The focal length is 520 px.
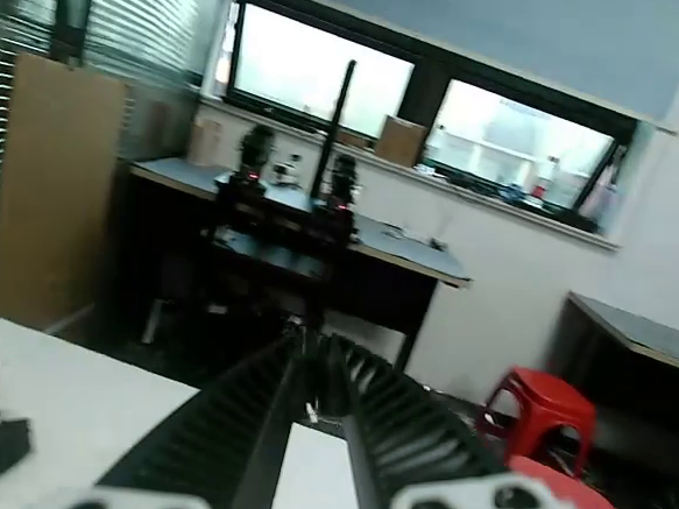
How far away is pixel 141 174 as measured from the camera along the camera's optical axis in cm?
156.9

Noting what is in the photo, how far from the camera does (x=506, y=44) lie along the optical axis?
1843 mm

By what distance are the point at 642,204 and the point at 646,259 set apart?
8.26 inches

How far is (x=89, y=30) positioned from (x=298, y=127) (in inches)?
37.84

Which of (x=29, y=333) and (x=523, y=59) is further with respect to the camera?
(x=523, y=59)

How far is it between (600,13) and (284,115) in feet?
3.842

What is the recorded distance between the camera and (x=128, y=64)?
1357 millimetres

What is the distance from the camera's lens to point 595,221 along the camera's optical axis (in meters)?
2.039

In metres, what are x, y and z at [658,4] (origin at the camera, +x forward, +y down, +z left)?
(1.771, -0.851, -1.084)

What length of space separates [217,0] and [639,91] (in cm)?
149.4

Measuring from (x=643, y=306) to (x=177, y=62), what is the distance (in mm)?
1865

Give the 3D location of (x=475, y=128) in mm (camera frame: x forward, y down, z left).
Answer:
(2046, -490, -531)

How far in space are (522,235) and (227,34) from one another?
52.70 inches

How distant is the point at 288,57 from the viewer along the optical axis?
6.667ft

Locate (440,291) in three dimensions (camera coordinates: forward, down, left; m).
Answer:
(2.052, 0.147, -0.398)

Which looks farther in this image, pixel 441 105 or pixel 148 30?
pixel 441 105

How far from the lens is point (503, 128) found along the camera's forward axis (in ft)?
6.684

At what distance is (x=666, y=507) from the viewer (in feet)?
5.821

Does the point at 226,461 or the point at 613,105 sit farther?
the point at 613,105

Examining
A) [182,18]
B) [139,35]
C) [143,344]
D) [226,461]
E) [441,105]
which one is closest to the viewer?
[226,461]

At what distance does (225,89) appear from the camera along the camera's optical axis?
2066 mm

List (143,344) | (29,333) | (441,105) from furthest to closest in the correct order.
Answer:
1. (441,105)
2. (143,344)
3. (29,333)

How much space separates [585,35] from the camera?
181.3cm
